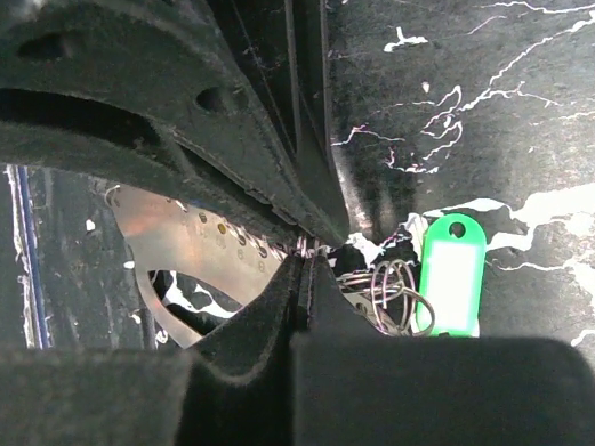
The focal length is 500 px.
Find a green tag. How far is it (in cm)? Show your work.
Position in the image: (455, 242)
Endpoints: (422, 272), (481, 277)
Span in pixels = √((481 − 422)² + (277 − 272)²) = 59 px
Real span ≈ 2.1 cm
Depth = focal length × real span / span in pixels = 500 × 2.1 / 59 = 17.8 cm
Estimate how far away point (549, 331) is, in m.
0.18
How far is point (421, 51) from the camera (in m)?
0.19
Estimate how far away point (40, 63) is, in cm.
5.9
